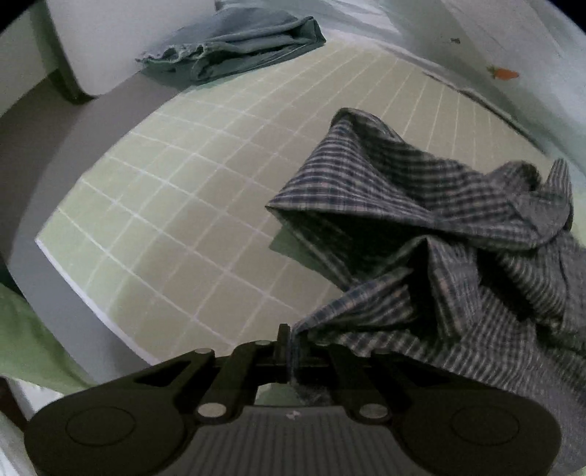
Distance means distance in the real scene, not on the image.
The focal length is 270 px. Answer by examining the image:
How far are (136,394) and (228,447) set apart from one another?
0.105 ft

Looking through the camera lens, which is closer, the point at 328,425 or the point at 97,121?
the point at 328,425

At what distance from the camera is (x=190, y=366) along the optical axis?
77 mm

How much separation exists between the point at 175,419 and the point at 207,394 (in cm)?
1.3

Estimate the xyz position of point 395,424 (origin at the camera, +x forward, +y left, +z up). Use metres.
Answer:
(0.051, -0.023, -0.040)

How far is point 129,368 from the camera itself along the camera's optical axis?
179mm

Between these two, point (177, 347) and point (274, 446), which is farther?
point (177, 347)

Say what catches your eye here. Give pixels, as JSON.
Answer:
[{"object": "green counter", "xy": [183, 205]}, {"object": "checked shirt", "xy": [421, 220]}]

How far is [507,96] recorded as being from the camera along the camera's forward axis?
0.37 m

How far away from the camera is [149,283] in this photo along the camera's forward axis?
8.50 inches

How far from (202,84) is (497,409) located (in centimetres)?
46.1

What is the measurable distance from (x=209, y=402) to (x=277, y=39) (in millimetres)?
515

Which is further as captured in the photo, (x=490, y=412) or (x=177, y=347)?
(x=177, y=347)

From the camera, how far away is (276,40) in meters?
0.37

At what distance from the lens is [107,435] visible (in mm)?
39

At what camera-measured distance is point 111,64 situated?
0.32 m

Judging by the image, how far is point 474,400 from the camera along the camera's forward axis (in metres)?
0.05

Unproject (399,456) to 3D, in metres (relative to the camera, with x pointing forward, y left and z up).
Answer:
(0.040, -0.020, -0.040)
